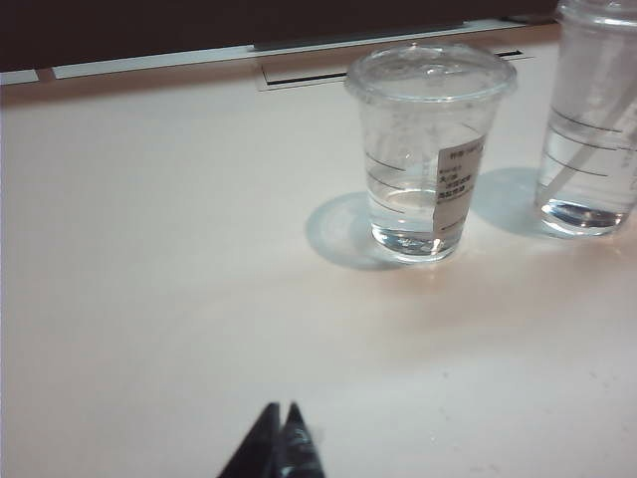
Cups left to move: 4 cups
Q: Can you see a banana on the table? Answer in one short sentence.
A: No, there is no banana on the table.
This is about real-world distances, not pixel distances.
Q: Estimate the distance that separates point 553,346 and point 438,326. Round it.
A: Estimated: 6 centimetres.
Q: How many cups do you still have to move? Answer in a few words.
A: 4 cups
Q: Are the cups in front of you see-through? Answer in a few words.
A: Yes, they are.
Q: Does the white label sticker at 457,187 appear closer to the camera than point 489,210 in this picture? Write 1 for yes and 0 for no.
A: 1
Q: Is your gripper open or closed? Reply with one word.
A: Closed
Q: How much is the distance from the straw at 597,139 to the white label sticker at 457,187? Round it.
A: It comes to 10 centimetres.
